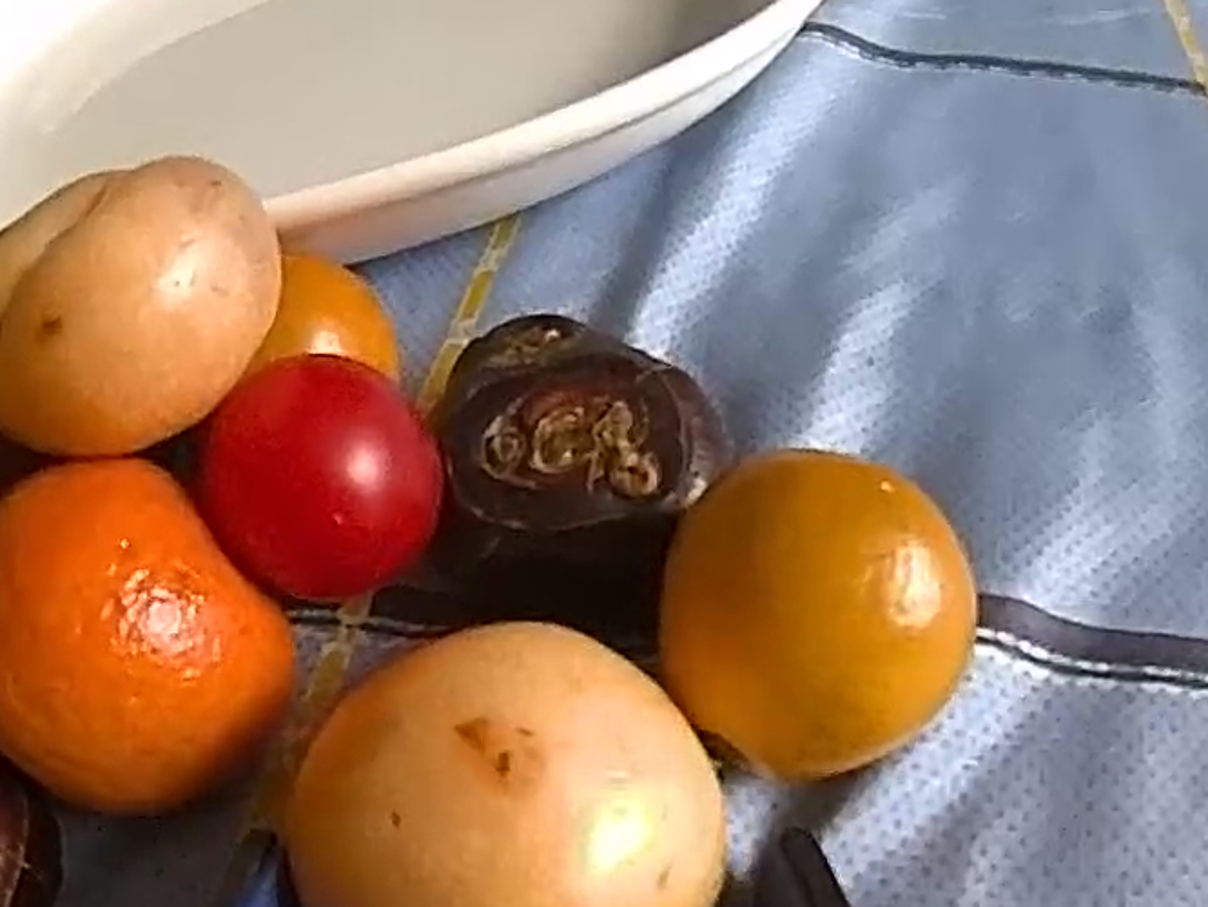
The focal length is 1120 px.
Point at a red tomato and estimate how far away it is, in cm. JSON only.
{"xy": [314, 458], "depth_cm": 12.8}
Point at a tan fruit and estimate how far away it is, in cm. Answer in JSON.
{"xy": [122, 302], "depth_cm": 11.7}
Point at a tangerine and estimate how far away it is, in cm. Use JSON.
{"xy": [122, 661], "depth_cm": 12.0}
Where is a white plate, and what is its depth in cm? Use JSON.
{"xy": [425, 22], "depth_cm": 26.4}
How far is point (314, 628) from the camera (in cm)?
16.0
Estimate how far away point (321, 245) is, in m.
0.173
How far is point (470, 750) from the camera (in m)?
0.106
